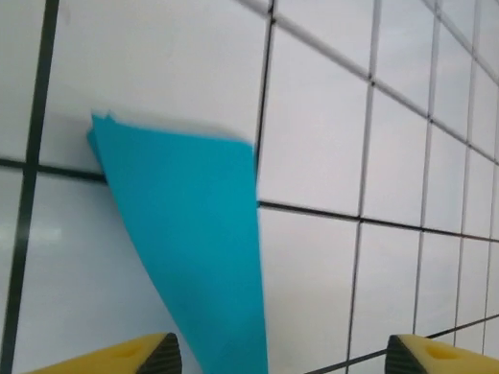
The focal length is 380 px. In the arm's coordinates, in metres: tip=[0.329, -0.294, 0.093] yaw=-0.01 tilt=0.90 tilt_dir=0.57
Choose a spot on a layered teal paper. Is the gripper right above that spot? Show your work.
Layered teal paper: pixel (181, 187)
Spot straight below the gripper: (128, 295)
Gap right in the image ≈ 0.023 m
Gap up in the image ≈ 0.044 m
Image right, in the arm's axes = (cos(yaw), sin(yaw)) = (cos(-0.01), sin(-0.01)) = (1.000, -0.010)
Image up, in the arm's axes = (-sin(yaw), cos(yaw)) = (0.010, 1.000)
Move = gap right × image right + gap up × image up = 0.023 × (1.000, -0.010) + 0.044 × (0.010, 1.000) = (0.023, 0.044) m
New position = tip + move = (0.329, -0.294) + (0.023, 0.044) = (0.352, -0.250) m
Distance to move = √(0.023² + 0.044²) = 0.050 m
Lined up (within 0.02 m)? 0.050 ≥ 0.02, so no
